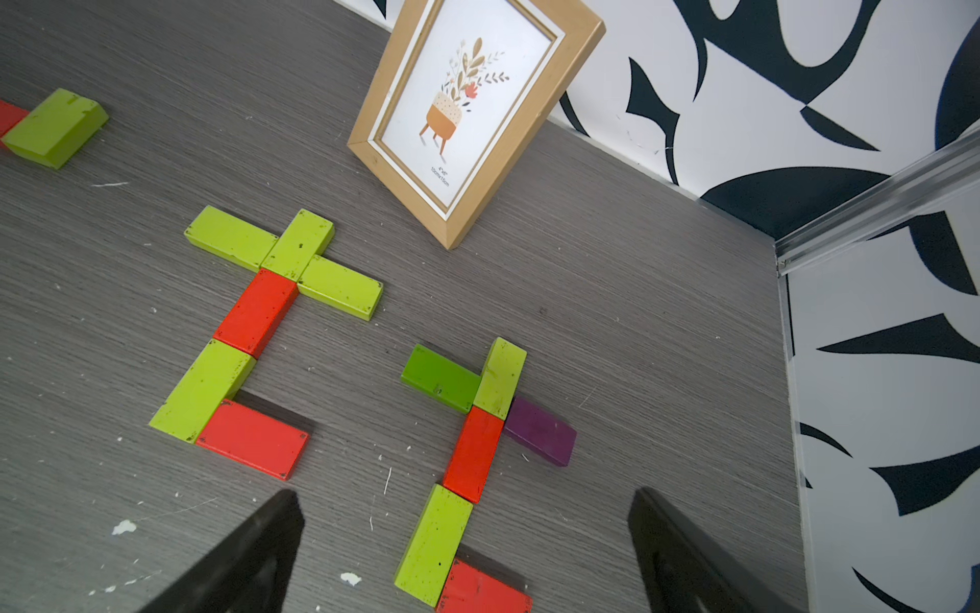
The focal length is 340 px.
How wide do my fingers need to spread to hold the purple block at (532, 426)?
0.031 m.
